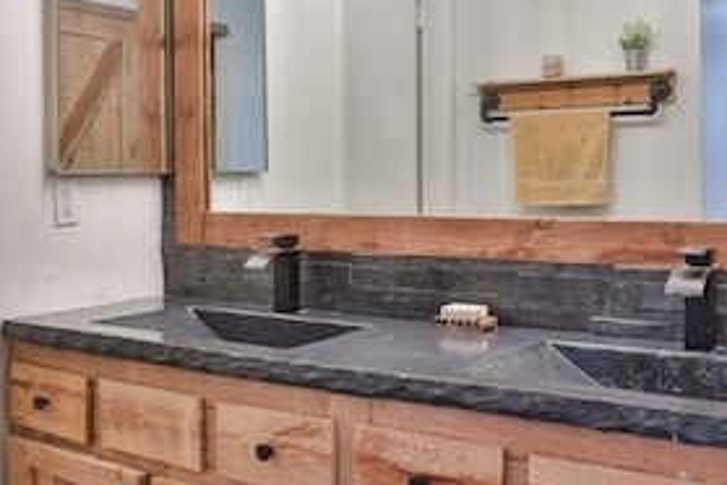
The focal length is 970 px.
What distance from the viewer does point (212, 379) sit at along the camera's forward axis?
185 cm

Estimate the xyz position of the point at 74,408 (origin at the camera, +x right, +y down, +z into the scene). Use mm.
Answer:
(-623, 357, 2044)

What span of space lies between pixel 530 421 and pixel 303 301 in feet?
3.20

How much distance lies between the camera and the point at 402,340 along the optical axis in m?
1.95

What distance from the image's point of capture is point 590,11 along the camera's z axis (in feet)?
6.67

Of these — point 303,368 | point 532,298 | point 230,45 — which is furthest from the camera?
point 230,45

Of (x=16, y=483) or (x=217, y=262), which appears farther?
(x=217, y=262)

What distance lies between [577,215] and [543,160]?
135 millimetres

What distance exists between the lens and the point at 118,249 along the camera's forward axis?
2502 millimetres

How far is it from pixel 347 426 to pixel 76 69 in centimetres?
118

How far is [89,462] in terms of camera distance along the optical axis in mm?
2009

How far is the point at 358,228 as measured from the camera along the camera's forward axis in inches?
91.6

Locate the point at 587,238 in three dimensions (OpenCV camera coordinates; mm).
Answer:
(441, -11, 2035)

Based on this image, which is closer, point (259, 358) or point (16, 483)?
point (259, 358)

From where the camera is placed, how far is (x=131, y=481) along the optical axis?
1936 mm

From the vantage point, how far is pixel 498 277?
2154mm

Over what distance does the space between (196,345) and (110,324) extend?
36 cm

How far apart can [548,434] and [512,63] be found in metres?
0.90

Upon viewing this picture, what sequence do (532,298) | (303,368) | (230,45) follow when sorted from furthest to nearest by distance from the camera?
(230,45)
(532,298)
(303,368)

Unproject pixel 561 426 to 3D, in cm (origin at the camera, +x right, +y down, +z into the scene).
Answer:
(29, 27, 151)

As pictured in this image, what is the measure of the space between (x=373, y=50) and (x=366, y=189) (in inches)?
13.0

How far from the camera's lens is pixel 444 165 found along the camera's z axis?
87.4 inches

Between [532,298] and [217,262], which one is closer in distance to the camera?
[532,298]
